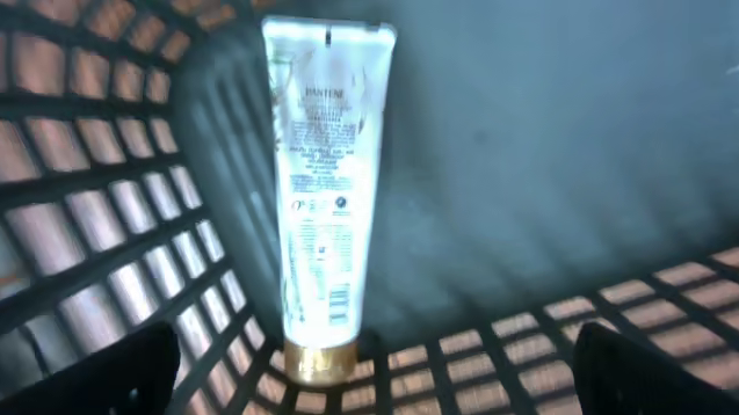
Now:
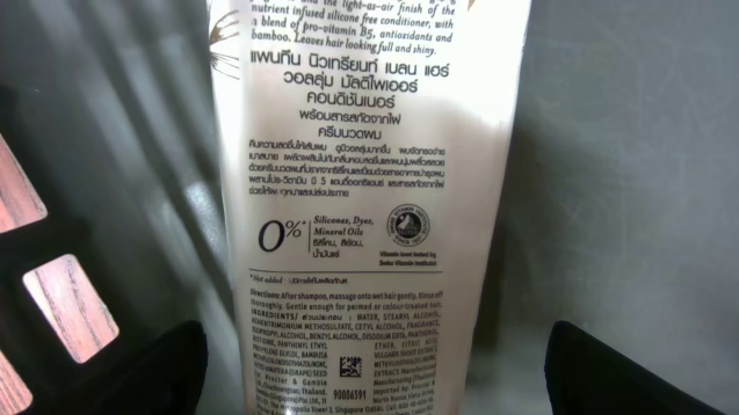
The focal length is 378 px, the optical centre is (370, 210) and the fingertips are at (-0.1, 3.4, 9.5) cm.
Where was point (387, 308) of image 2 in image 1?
[332, 231]
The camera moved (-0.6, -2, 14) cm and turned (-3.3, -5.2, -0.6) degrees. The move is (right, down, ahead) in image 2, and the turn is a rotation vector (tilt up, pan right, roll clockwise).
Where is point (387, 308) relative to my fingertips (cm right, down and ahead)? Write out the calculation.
Match in image 1: (332, 231)
Lens distortion: small
Without the rotation = (332, 231) rotated by (3.3, 5.2, 0.6) degrees = (366, 209)
Shift in y = 209 − 308 = -99 px
Pixels from centre = 209 − 210 = -1 px
Depth = (focal length × move down − pixels from centre × move ahead) / shift = (378 × (-2) − (-1) × 14) / (-99) = (-756 − (-14)) / (-99) = -742 / (-99) = 7.5 cm
Right of the camera = (x − centre x) × depth / focal length = (387 − 370) × 7.5 / 378 = 0.3 cm
Down from the camera = (y − centre y) × depth / focal length = (308 − 210) × 7.5 / 378 = 1.9 cm
From the fingertips = (right, down, depth) − fingertips = (0.3, 1.9, 7.5) − (-0.1, 3.4, 9.5) = (0.4, -1.5, -2.0) cm
Between the fingers? no
